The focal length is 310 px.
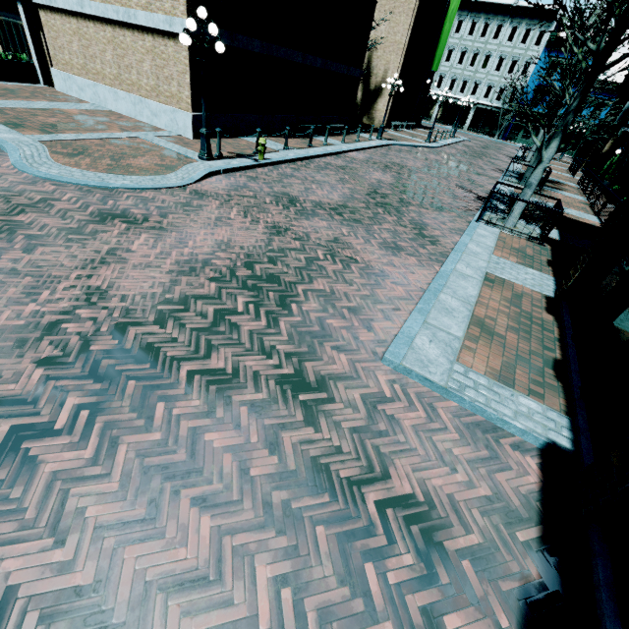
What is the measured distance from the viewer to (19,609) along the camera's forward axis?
204cm

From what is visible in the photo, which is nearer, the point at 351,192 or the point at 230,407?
the point at 230,407

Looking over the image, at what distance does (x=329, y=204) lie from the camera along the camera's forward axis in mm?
9461

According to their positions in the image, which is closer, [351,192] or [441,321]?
[441,321]

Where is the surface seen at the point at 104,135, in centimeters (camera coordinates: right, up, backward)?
(-705, 603, -1057)

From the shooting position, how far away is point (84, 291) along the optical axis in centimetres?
454

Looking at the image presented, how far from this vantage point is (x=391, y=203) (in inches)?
420

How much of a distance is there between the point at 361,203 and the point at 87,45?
13.7m

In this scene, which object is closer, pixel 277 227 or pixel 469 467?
pixel 469 467

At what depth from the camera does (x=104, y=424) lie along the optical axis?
3086 millimetres

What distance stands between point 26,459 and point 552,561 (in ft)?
15.6

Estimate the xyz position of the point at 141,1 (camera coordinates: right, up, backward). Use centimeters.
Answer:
(-603, 1088, -1093)

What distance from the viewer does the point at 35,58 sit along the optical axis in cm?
1497

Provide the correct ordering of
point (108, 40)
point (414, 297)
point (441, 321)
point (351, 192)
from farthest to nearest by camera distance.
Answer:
point (108, 40) > point (351, 192) > point (414, 297) > point (441, 321)

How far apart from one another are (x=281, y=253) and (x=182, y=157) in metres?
6.38

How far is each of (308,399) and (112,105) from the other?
1686 centimetres

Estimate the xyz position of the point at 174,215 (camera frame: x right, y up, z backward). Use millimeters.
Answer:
(-3119, 2200, -7004)

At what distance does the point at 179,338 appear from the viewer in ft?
13.6

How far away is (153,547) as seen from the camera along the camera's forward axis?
7.89 ft

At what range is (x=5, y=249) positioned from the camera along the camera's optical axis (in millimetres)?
4988

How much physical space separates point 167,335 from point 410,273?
4.95 meters

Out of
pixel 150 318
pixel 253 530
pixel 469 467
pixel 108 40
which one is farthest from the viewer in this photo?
pixel 108 40

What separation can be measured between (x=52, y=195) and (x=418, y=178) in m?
13.7
